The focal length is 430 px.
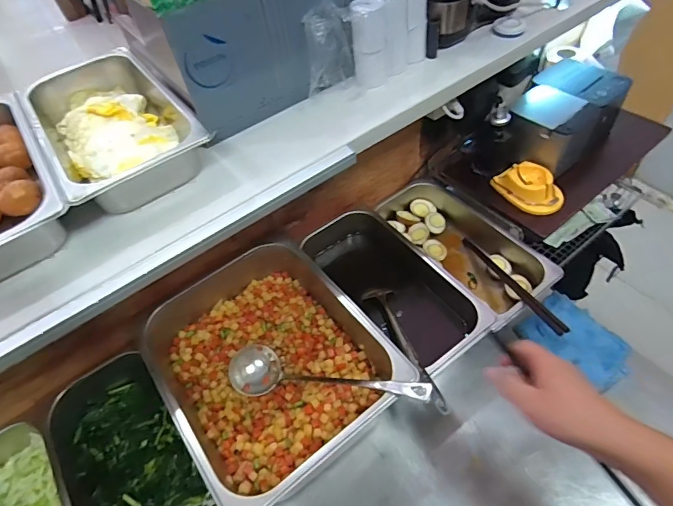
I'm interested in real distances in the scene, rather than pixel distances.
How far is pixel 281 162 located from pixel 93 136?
268 mm

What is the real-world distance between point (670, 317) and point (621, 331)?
0.522ft

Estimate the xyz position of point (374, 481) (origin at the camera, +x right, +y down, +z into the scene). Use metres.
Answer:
(0.054, 0.320, 0.598)

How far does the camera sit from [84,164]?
552 millimetres

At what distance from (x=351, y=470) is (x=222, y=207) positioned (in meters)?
0.410

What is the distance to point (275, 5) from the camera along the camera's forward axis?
517 millimetres

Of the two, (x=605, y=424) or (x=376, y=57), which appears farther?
(x=376, y=57)

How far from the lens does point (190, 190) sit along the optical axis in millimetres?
541

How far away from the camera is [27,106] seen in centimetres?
57.1

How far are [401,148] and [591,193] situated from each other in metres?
0.335

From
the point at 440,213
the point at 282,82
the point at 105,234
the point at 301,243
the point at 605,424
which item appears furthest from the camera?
the point at 440,213

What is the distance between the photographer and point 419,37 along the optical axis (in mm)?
635

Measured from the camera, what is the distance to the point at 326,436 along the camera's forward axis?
54.6 centimetres

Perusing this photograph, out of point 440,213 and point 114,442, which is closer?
point 114,442

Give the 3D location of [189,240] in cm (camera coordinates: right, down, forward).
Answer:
(-17.1, -1.5, 49.7)

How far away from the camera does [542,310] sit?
637 mm

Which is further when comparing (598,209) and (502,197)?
(598,209)

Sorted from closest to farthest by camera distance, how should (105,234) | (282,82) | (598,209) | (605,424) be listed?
(605,424) < (105,234) < (282,82) < (598,209)

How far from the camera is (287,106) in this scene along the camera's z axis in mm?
610

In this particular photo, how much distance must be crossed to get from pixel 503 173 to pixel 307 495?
60.8cm

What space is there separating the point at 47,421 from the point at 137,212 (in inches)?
12.10

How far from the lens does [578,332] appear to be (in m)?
0.673

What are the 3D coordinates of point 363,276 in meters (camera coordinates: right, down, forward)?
(0.051, 0.045, 0.819)
